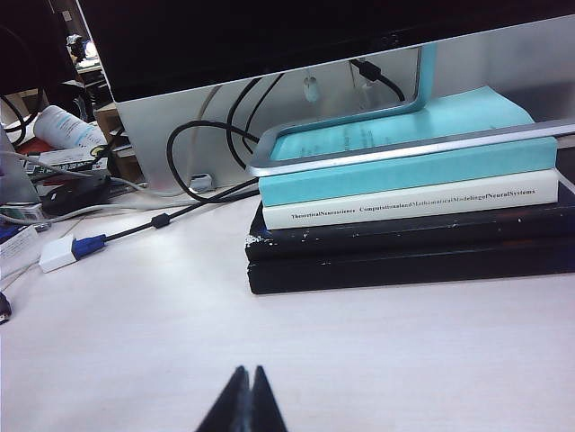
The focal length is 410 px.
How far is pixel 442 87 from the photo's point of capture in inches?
20.07

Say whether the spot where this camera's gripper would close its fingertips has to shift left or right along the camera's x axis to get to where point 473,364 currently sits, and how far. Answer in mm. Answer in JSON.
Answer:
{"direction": "right", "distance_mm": 129}

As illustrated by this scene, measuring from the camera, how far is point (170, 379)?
1.020 ft

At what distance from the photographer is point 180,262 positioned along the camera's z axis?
18.12 inches

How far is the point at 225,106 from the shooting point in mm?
552

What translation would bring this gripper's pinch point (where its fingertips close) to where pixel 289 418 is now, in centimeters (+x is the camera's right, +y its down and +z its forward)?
(0.7, 9.3, 16.8)

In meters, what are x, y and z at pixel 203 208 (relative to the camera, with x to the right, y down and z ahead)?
(-0.126, -0.009, 0.579)

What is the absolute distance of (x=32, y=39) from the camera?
2.178 ft

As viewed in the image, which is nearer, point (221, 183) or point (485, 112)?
point (485, 112)

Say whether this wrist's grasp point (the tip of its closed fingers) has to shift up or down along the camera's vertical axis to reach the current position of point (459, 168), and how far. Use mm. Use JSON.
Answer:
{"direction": "up", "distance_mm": 75}

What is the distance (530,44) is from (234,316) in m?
0.45

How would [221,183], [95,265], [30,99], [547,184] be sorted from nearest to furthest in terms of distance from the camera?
[547,184] < [95,265] < [221,183] < [30,99]

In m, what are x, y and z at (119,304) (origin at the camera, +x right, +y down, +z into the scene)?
(-0.174, 0.090, 0.411)

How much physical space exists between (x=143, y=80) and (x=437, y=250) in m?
0.31

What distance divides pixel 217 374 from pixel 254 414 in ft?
0.81

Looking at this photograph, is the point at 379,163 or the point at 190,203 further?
the point at 190,203

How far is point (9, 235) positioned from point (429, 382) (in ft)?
1.90

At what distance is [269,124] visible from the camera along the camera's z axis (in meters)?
0.55

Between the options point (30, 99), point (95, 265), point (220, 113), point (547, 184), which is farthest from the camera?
point (30, 99)

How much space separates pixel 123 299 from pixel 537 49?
54.0 centimetres

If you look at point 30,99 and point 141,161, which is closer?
point 141,161

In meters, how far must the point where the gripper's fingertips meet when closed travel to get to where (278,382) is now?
0.21

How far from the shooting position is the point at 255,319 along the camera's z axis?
35.2cm

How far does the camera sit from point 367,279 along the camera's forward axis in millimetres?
357

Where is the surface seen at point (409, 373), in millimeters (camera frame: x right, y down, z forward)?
(78, 106, 275)

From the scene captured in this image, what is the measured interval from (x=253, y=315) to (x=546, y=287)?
0.24 meters

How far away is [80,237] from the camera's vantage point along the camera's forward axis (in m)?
0.57
